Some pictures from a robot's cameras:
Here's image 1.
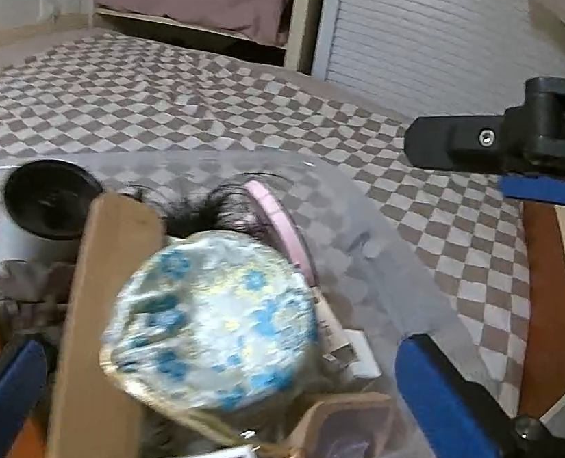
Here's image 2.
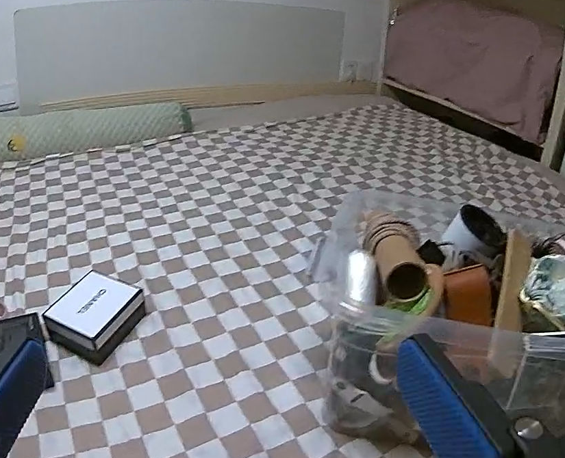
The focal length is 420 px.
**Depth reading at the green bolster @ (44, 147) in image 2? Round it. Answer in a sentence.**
As far as I can tell, the green bolster @ (44, 147) in image 2 is 38 inches from the camera.

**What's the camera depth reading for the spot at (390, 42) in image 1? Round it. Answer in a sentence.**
The distance from the camera to the spot at (390, 42) in image 1 is 37 inches.

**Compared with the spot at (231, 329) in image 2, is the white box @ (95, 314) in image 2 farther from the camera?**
no

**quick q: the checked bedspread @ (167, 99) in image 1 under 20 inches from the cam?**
no

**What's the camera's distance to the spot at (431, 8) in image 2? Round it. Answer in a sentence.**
Seen from the camera, the spot at (431, 8) in image 2 lies at a depth of 57 inches.

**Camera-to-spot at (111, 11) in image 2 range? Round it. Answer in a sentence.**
The spot at (111, 11) in image 2 lies at roughly 40 inches from the camera.

